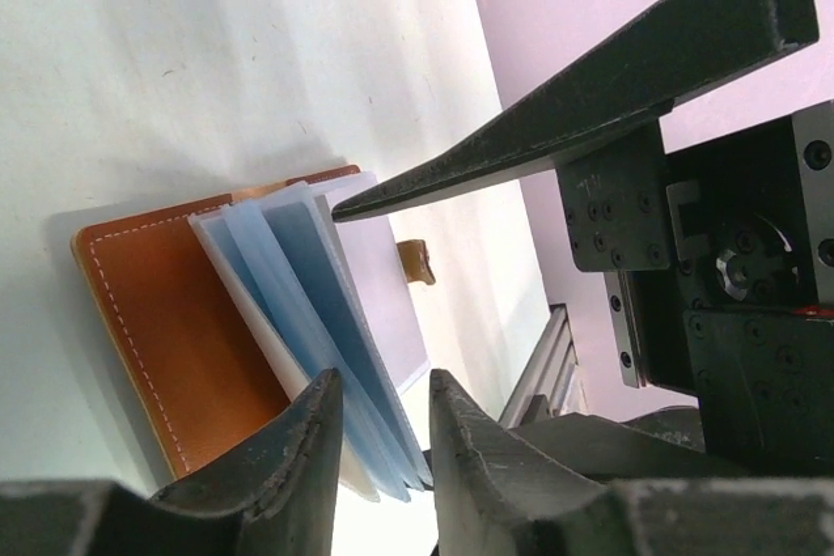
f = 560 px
Query: Does a move to the right take the gripper away from the card holder at (166,332)? Return a boolean.
Result: true
Query: Taking the card holder at (166,332) as the fixed target, in which direction, right or left, must the fanned credit cards at (310,280) travel within the frame?
Result: left
Query: If the gripper moves 2 cm straight forward, do its fingertips undershoot the position level with the fanned credit cards at (310,280)? Return a boolean.
Result: true
